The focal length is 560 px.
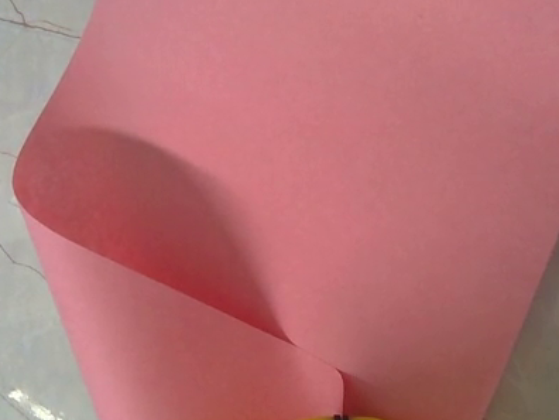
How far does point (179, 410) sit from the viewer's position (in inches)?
4.00

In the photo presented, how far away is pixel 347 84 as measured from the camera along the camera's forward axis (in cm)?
8.9

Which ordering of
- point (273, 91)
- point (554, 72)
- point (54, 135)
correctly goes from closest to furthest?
1. point (554, 72)
2. point (273, 91)
3. point (54, 135)

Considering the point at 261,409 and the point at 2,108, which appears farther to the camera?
the point at 2,108

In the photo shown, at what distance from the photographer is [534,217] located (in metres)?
0.077

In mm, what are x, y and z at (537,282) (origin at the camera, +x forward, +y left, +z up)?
(77, -38, -11)

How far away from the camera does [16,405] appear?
0.131m

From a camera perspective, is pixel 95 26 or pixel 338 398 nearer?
pixel 338 398

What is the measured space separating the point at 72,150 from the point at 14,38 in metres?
0.031

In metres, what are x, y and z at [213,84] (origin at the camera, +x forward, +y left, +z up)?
(0.100, 0.011, 0.022)

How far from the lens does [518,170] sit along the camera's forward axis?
77mm

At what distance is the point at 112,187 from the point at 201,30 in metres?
0.034

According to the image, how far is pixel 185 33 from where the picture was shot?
0.102 metres

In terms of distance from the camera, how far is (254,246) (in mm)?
97

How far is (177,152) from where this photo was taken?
0.104m

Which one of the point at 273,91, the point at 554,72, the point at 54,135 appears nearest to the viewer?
the point at 554,72

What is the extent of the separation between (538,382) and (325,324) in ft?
0.113

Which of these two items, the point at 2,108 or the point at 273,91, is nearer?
the point at 273,91

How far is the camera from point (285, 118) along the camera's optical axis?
0.094 metres

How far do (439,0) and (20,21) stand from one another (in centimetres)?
9.0

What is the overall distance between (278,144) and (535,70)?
0.042 meters

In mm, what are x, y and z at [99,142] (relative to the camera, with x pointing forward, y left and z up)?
(112, 35, 13)

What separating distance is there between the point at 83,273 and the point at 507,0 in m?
0.091
